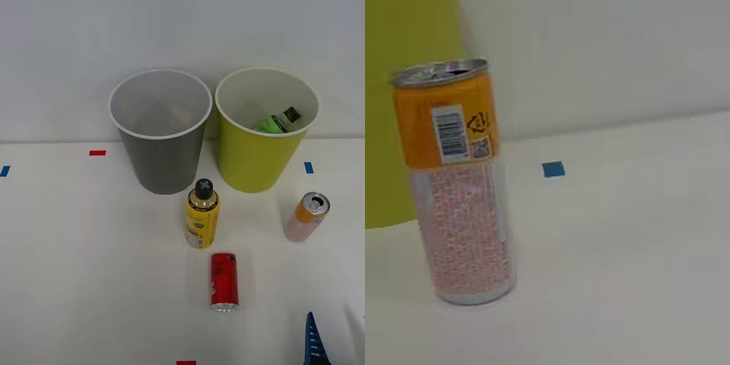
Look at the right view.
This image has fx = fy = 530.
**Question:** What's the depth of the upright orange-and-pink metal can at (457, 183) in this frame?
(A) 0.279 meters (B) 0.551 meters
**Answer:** (A) 0.279 meters

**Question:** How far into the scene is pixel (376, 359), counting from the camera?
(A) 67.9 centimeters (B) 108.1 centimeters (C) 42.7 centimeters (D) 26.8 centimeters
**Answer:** (D) 26.8 centimeters

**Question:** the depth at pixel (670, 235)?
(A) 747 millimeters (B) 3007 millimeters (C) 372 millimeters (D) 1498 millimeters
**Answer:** (C) 372 millimeters

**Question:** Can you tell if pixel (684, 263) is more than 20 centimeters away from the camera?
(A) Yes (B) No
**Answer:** (A) Yes

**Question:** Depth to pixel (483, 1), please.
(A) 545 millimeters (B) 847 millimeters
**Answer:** (A) 545 millimeters

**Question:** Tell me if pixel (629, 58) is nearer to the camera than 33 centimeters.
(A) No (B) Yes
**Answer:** (A) No

